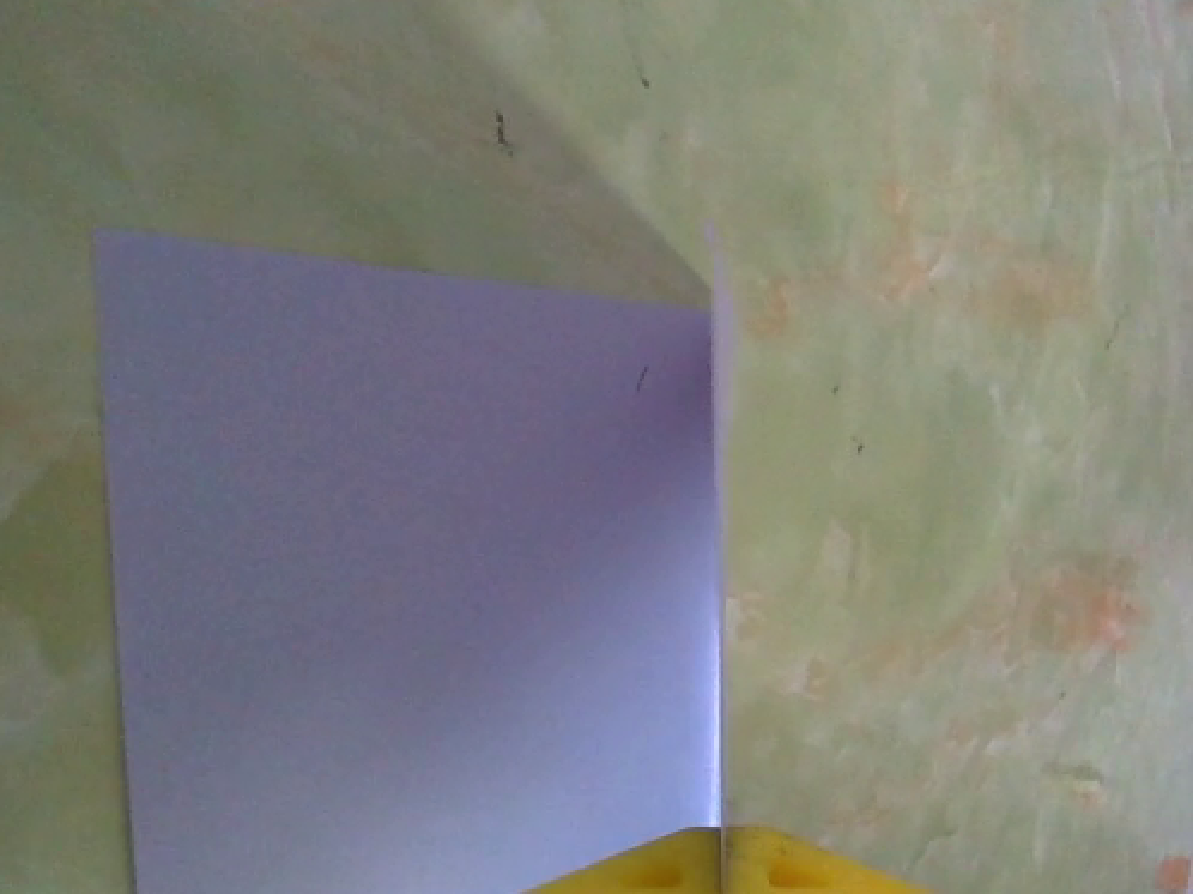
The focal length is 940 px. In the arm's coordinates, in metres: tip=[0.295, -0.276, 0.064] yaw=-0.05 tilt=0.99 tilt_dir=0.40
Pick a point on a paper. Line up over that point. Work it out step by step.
Paper: pixel (406, 645)
Going straight down, the gripper lands at: (420, 715)
Error right in the picture ≈ -0.001 m
Error up in the picture ≈ 0.010 m
Picture right, in the arm's axes = (cos(yaw), sin(yaw)) = (cos(-0.05), sin(-0.05)) = (0.999, -0.050)
Picture up, in the arm's axes = (-sin(yaw), cos(yaw)) = (0.050, 0.999)
Move = error right * picture right + error up * picture up = -0.001 * (0.999, -0.050) + 0.010 * (0.050, 0.999) = (0.000, 0.010) m
Goal = tip + move = (0.295, -0.276) + (0.000, 0.010) = (0.295, -0.266) m
Length of the move = sqrt(0.000^2 + 0.010^2) = 0.010 m
Lined up already (within 0.02 m)? 0.010 < 0.02, so yes
